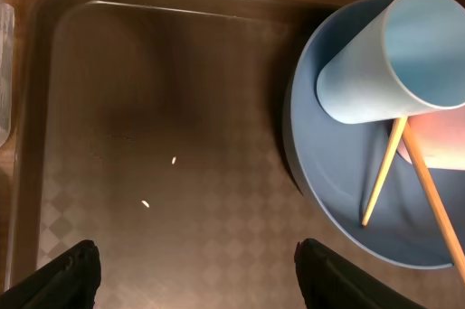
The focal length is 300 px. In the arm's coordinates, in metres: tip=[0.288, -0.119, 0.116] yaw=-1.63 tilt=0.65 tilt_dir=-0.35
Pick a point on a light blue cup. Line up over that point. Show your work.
Light blue cup: at (405, 70)
Where the gripper would land: (156, 224)
Error right in the image ≈ 0.172 m
Error up in the image ≈ 0.112 m
Image right, in the arm's axes = (cos(yaw), sin(yaw)) = (cos(-1.63), sin(-1.63)) = (-0.059, -0.998)
Image up, in the arm's axes = (-sin(yaw), cos(yaw)) = (0.998, -0.059)
Move = error right × image right + error up × image up = 0.172 × (-0.059, -0.998) + 0.112 × (0.998, -0.059) = (0.102, -0.178) m
Goal = tip + move = (0.288, -0.119) + (0.102, -0.178) = (0.390, -0.297) m
Length of the move = √(0.102² + (-0.178)²) = 0.205 m
Already lined up (within 0.02 m)? 0.205 ≥ 0.02, so no
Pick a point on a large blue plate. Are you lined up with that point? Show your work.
Large blue plate: at (335, 150)
Where the gripper would land: (156, 224)
Error right in the image ≈ 0.148 m
Error up in the image ≈ 0.061 m
Image right, in the arm's axes = (cos(yaw), sin(yaw)) = (cos(-1.63), sin(-1.63)) = (-0.059, -0.998)
Image up, in the arm's axes = (-sin(yaw), cos(yaw)) = (0.998, -0.059)
Move = error right × image right + error up × image up = 0.148 × (-0.059, -0.998) + 0.061 × (0.998, -0.059) = (0.052, -0.151) m
Goal = tip + move = (0.288, -0.119) + (0.052, -0.151) = (0.340, -0.270) m
Length of the move = √(0.052² + (-0.151)²) = 0.160 m
Lined up (within 0.02 m)? 0.160 ≥ 0.02, so no
